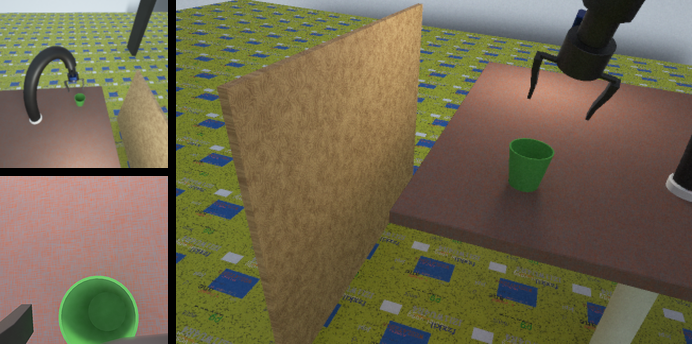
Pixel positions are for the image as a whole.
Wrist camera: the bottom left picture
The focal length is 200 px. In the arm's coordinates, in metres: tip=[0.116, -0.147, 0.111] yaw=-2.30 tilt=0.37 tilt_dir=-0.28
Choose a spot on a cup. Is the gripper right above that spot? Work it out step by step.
Cup: at (97, 311)
Where the gripper would land: (125, 306)
Error right in the image ≈ -0.042 m
Error up in the image ≈ -0.008 m
Image right, in the arm's axes = (cos(yaw), sin(yaw)) = (cos(-2.30), sin(-2.30)) = (-0.666, -0.746)
Image up, in the arm's axes = (-sin(yaw), cos(yaw)) = (0.746, -0.666)
Move = error right · image right + error up · image up = -0.042 · (-0.666, -0.746) + (-0.008) · (0.746, -0.666) = (0.022, 0.037) m
Goal = tip + move = (0.116, -0.147) + (0.022, 0.037) = (0.138, -0.110) m
Length of the move = √(0.022² + 0.037²) = 0.043 m
Lined up (within 0.02 m)? 0.043 ≥ 0.02, so no
